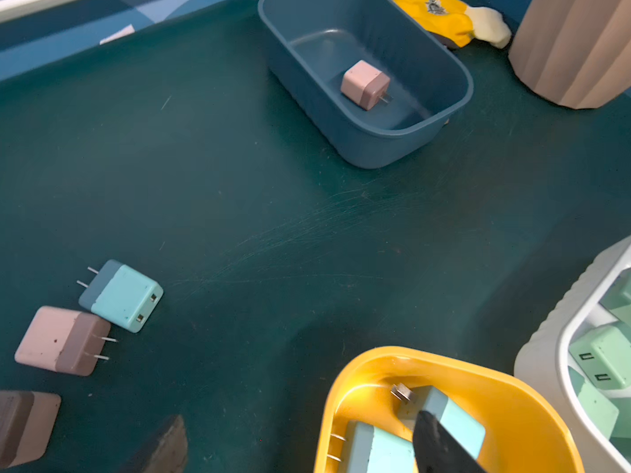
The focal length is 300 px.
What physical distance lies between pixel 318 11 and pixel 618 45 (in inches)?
13.05

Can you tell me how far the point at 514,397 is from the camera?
8.19 inches

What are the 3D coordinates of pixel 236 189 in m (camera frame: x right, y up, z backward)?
(-0.080, 0.044, -0.297)

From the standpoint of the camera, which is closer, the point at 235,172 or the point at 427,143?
the point at 235,172

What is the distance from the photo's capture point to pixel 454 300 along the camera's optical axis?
0.28m

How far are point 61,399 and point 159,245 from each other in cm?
12.5

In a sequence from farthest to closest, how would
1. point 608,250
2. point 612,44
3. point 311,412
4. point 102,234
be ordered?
point 612,44 > point 608,250 > point 102,234 > point 311,412

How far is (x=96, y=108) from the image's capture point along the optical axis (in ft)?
1.03

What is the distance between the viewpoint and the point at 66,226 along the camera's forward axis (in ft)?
0.84

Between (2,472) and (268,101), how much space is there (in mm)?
372

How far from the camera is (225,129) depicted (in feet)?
1.07

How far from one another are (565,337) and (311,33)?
1.348 feet

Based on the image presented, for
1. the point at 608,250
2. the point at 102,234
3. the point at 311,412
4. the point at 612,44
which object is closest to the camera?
the point at 311,412

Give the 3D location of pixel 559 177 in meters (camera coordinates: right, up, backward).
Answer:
(0.285, 0.064, -0.366)

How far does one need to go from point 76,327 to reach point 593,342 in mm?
409

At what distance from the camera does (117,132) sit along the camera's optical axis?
305 millimetres

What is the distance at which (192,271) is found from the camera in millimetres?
258

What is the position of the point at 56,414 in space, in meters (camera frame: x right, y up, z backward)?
(-0.184, -0.118, -0.199)

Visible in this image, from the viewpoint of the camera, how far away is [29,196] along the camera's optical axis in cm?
26.4

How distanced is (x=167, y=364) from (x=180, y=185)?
0.15 metres

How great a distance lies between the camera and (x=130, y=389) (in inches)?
8.50

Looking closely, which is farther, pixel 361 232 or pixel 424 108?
pixel 424 108
